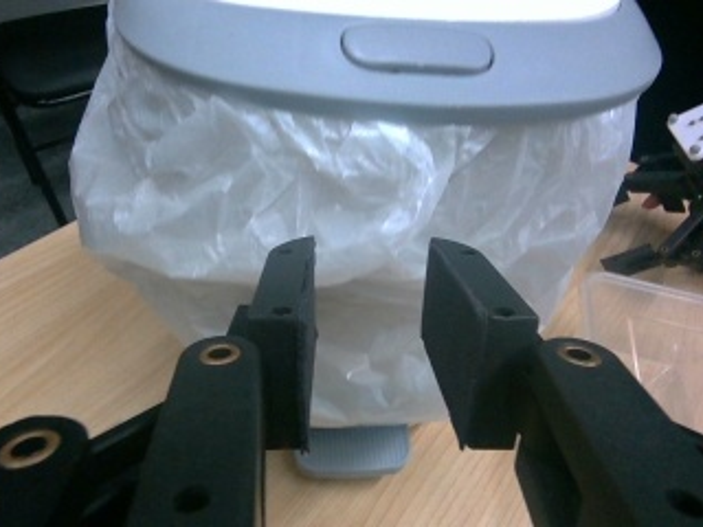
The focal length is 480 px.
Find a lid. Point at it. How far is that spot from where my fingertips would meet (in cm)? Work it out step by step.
Where the fingertips would meet: at (367, 295), depth ≈ 11.4 cm
Lid: at (491, 60), depth ≈ 12.9 cm
Ahead = object depth - fingertip depth = 12.9 - 11.4 = 1.5 cm
Right of the fingertips ≈ 3.5 cm
Down from the fingertips ≈ -6.3 cm
Straight-line distance = sqrt(ahead^2 + right^2 + down^2) = sqrt(1.5^2 + 3.5^2 + (-6.3)^2) = 7.4 cm
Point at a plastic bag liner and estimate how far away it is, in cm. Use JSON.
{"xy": [216, 176], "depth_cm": 13.3}
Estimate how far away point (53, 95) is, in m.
0.933
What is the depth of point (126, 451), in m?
0.064
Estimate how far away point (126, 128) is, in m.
0.154
